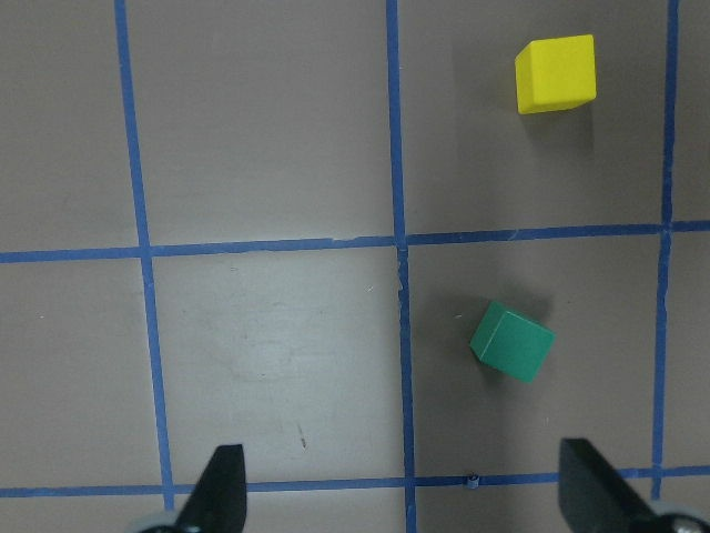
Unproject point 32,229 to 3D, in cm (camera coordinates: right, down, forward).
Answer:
(-31.1, -3.4, 48.6)

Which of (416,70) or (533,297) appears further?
(533,297)

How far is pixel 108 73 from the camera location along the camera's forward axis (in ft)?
1.509

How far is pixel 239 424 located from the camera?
51.2cm

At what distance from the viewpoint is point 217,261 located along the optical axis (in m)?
0.488

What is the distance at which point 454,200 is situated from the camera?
47.4 cm

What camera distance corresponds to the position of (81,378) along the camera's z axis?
20.01 inches

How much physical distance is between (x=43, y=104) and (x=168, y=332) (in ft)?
0.769

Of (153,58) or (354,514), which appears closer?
(153,58)

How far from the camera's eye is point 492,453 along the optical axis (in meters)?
0.511

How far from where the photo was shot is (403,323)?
0.494 meters

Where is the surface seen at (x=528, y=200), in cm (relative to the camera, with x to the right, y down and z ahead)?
(14.9, -5.9, 47.2)

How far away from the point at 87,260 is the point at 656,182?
0.530 metres

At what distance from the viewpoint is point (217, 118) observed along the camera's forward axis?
46.5 cm

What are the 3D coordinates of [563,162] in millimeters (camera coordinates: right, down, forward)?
(178, -92, 466)

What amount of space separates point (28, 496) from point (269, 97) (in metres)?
0.471

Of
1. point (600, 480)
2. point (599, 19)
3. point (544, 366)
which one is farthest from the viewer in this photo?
point (544, 366)

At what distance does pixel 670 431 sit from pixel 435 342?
24.7 cm

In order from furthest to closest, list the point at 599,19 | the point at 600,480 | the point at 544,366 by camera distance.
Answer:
the point at 544,366 → the point at 599,19 → the point at 600,480

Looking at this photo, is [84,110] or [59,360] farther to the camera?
[59,360]

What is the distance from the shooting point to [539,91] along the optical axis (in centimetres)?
41.2

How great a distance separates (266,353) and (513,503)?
11.34 inches

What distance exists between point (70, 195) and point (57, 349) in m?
0.150
